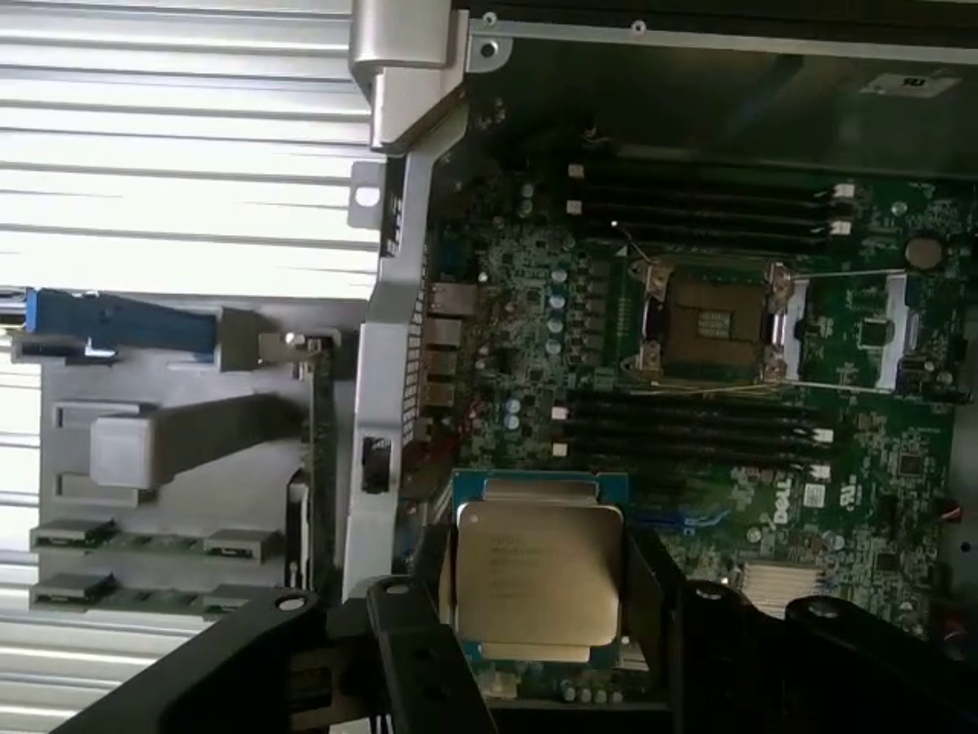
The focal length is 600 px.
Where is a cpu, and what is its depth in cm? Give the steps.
Location: (537, 578)
Edge pixels: (528, 658), (536, 473)
Apparent size = √((536 − 528)² + (658 − 473)²) = 185 px
Physical size ≈ 4.3 cm
Distance = focal length × physical size ÷ apparent size = 600 × 4.3 ÷ 185 = 13.9 cm
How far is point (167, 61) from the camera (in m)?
0.381
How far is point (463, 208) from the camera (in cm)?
35.9
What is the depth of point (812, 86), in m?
0.230
